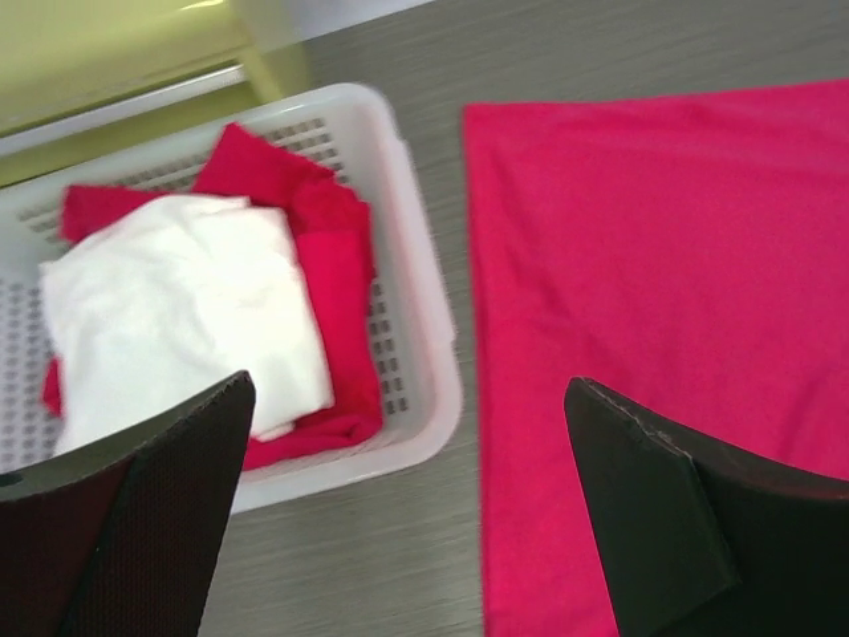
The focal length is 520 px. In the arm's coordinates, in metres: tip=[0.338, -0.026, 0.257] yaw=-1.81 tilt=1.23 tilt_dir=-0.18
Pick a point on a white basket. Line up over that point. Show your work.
White basket: pixel (340, 125)
Going straight down, the gripper lands at: (471, 461)
Gap right in the image ≈ -0.081 m
Gap up in the image ≈ 0.228 m
Image right, in the arm's axes = (cos(yaw), sin(yaw)) = (cos(-1.81), sin(-1.81)) = (-0.237, -0.972)
Image up, in the arm's axes = (-sin(yaw), cos(yaw)) = (0.972, -0.237)
Move = gap right × image right + gap up × image up = -0.081 × (-0.237, -0.972) + 0.228 × (0.972, -0.237) = (0.241, 0.025) m
Target = tip + move = (0.338, -0.026) + (0.241, 0.025) = (0.579, -0.001) m
Distance to move = √(0.241² + 0.025²) = 0.242 m
Lined up before the move (within 0.02 m)? 0.242 ≥ 0.02, so no
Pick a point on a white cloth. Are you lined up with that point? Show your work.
White cloth: pixel (181, 297)
Going straight down, the gripper lands at: (471, 461)
Gap right in the image ≈ -0.196 m
Gap up in the image ≈ 0.107 m
Image right, in the arm's axes = (cos(yaw), sin(yaw)) = (cos(-1.81), sin(-1.81)) = (-0.237, -0.972)
Image up, in the arm's axes = (-sin(yaw), cos(yaw)) = (0.972, -0.237)
Move = gap right × image right + gap up × image up = -0.196 × (-0.237, -0.972) + 0.107 × (0.972, -0.237) = (0.150, 0.165) m
Target = tip + move = (0.338, -0.026) + (0.150, 0.165) = (0.488, 0.139) m
Distance to move = √(0.150² + 0.165²) = 0.223 m
Lined up (within 0.02 m)? 0.223 ≥ 0.02, so no
